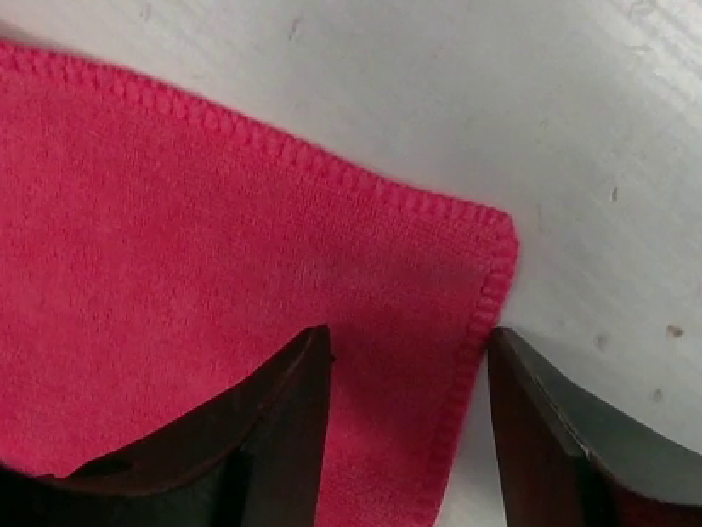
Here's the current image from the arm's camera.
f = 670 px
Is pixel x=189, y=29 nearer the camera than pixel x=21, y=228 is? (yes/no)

yes

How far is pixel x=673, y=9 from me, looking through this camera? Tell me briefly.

11.6cm or so.

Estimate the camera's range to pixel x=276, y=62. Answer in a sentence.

It's about 13.8cm away.

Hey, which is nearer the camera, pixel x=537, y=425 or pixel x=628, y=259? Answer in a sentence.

Pretty sure it's pixel x=537, y=425.

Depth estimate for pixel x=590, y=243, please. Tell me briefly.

About 13.4cm.

